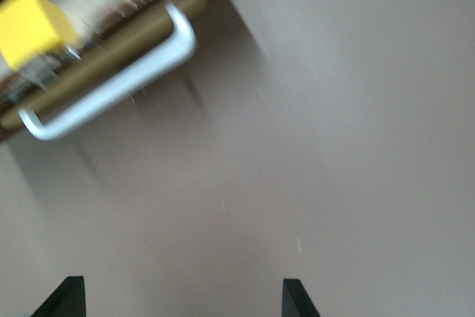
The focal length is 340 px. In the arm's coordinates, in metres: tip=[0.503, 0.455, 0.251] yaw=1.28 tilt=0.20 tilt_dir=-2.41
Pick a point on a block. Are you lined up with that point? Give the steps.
Block: pixel (30, 26)
Spot straight below the gripper: (234, 209)
Error right in the image ≈ -0.151 m
Error up in the image ≈ 0.173 m
Image right, in the arm's axes = (cos(yaw), sin(yaw)) = (cos(1.28), sin(1.28)) = (0.287, 0.958)
Image up, in the arm's axes = (-sin(yaw), cos(yaw)) = (-0.958, 0.287)
Move = error right × image right + error up × image up = -0.151 × (0.287, 0.958) + 0.173 × (-0.958, 0.287) = (-0.209, -0.095) m
Target = tip + move = (0.503, 0.455) + (-0.209, -0.095) = (0.294, 0.360) m
Distance to move = √((-0.209)² + (-0.095)²) = 0.230 m
Lined up (within 0.02 m)? 0.230 ≥ 0.02, so no
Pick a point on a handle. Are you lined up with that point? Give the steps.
Handle: pixel (111, 84)
Spot straight below the gripper: (234, 209)
Error right in the image ≈ -0.101 m
Error up in the image ≈ 0.132 m
Image right, in the arm's axes = (cos(yaw), sin(yaw)) = (cos(1.28), sin(1.28)) = (0.287, 0.958)
Image up, in the arm's axes = (-sin(yaw), cos(yaw)) = (-0.958, 0.287)
Move = error right × image right + error up × image up = -0.101 × (0.287, 0.958) + 0.132 × (-0.958, 0.287) = (-0.155, -0.059) m
Target = tip + move = (0.503, 0.455) + (-0.155, -0.059) = (0.348, 0.396) m
Distance to move = √((-0.155)² + (-0.059)²) = 0.166 m
Lined up (within 0.02 m)? 0.166 ≥ 0.02, so no
